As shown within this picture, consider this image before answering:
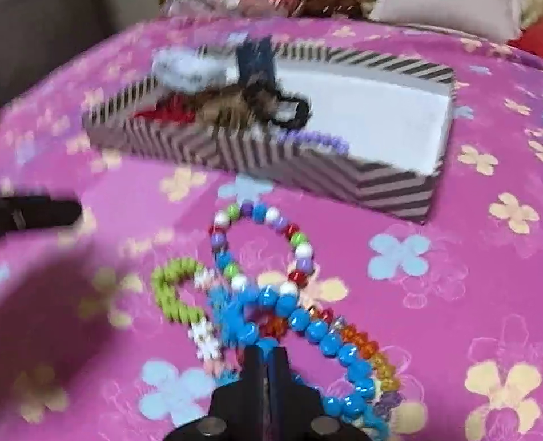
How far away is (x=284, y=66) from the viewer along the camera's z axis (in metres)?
0.41

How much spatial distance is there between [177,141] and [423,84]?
0.880ft

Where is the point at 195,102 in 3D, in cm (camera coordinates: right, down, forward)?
(-7.4, -11.9, 33.0)

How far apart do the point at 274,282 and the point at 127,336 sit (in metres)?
0.09

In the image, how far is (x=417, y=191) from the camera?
18.7 centimetres

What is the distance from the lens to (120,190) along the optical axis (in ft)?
0.89

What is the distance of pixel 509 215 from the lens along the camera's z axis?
7.89 inches

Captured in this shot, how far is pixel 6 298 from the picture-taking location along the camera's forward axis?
197mm

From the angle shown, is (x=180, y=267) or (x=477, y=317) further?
(x=180, y=267)

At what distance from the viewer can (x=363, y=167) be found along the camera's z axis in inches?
7.70

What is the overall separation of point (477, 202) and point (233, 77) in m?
0.33

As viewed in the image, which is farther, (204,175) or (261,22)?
(261,22)

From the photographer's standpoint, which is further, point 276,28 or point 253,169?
point 276,28

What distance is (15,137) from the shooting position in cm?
45.9

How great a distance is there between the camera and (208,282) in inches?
7.00

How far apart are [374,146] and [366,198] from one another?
7.9 cm

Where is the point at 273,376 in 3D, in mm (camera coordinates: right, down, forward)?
(1, 48, 100)
